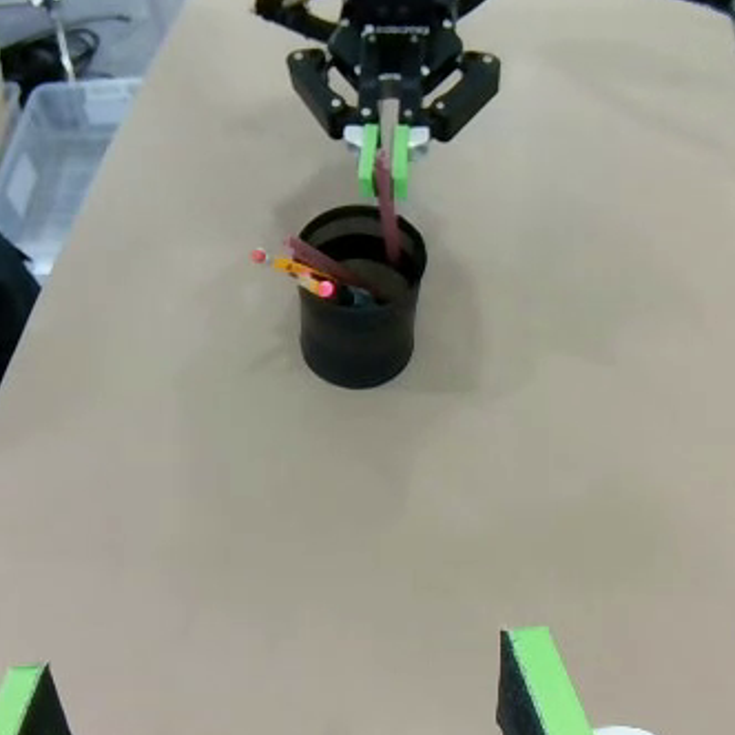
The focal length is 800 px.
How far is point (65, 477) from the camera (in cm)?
54.7
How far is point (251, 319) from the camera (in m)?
0.59
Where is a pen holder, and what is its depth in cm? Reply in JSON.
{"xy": [357, 348], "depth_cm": 51.1}
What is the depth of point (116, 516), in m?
0.53
